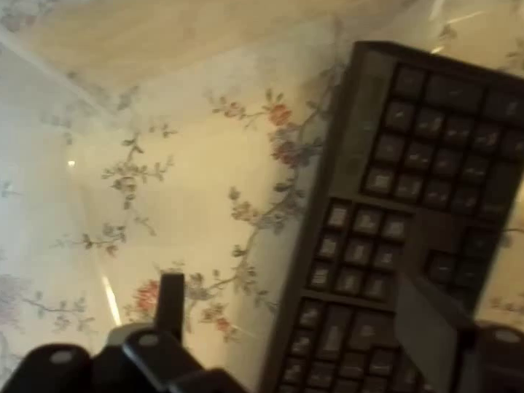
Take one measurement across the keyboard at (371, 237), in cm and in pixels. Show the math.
Physical size ≈ 11.3 cm
Opposite edges: (304, 219), (489, 269)
Size in the image = √((489 − 304)² + (269 − 219)²) = 192 px
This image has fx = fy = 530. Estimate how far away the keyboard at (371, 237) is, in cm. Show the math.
Distance from the camera = focal length × physical size ÷ size in the image = 530 × 11.3 ÷ 192 = 31.2 cm
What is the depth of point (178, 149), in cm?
37.5
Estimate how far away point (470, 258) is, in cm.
32.1
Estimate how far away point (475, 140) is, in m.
0.310
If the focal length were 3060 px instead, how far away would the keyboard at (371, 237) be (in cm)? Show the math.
Distance from the camera = focal length × physical size ÷ size in the image = 3060 × 11.3 ÷ 192 = 180.1 cm
